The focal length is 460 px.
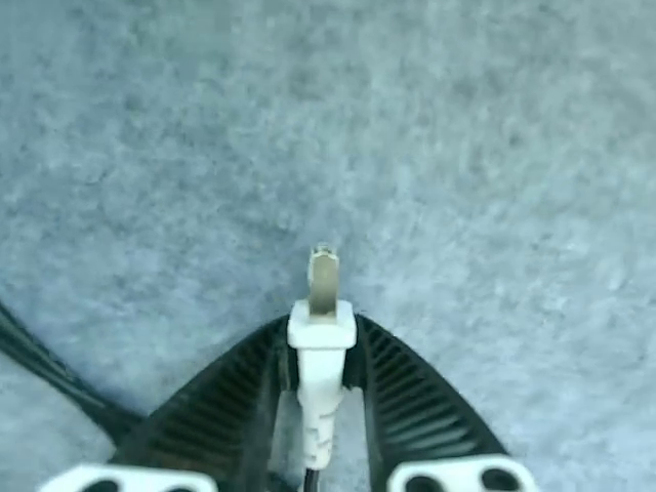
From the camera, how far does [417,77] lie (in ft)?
0.395

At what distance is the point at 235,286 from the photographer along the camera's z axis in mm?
124

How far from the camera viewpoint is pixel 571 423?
142 mm

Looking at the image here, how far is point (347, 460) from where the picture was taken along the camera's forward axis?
0.137 meters

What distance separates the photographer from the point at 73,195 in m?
0.116

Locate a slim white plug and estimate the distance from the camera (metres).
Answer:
[320, 359], 0.109 metres

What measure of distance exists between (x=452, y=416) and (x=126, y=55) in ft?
0.360

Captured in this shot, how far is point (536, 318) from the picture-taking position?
135 mm

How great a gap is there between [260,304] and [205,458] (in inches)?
1.99

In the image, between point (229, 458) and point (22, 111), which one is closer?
point (229, 458)

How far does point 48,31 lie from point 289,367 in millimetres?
99

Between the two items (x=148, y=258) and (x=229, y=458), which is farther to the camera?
(x=148, y=258)

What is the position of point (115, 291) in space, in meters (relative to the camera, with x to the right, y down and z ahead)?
(-0.058, 0.012, 0.121)

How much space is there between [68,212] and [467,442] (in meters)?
0.106

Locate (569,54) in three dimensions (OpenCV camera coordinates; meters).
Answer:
(0.061, -0.051, 0.124)

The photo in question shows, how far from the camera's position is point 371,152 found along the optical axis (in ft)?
0.400

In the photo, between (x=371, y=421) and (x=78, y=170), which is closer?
(x=371, y=421)

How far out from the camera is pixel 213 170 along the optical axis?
11.8 cm
